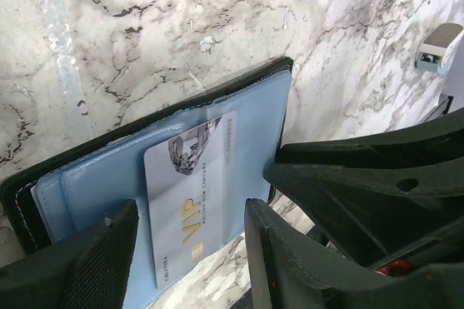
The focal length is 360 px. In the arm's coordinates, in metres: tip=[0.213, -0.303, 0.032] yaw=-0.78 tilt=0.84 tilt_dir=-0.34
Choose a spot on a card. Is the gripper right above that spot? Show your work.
Card: pixel (187, 161)
Spot straight below the gripper: (166, 191)
Error right in the picture: about 0.012 m
Error up in the picture: about 0.011 m
Picture right, in the arm's axes = (cos(yaw), sin(yaw)) = (cos(-0.78), sin(-0.78)) = (0.711, -0.703)
Picture up, in the arm's axes = (-sin(yaw), cos(yaw)) = (0.703, 0.711)
Move = error right * picture right + error up * picture up = 0.012 * (0.711, -0.703) + 0.011 * (0.703, 0.711) = (0.016, -0.001) m
Target = tip + move = (0.213, -0.303) + (0.016, -0.001) = (0.229, -0.304) m
Length of the move = sqrt(0.016^2 + (-0.001)^2) = 0.016 m
Lined up (within 0.02 m)? 0.016 < 0.02, so yes
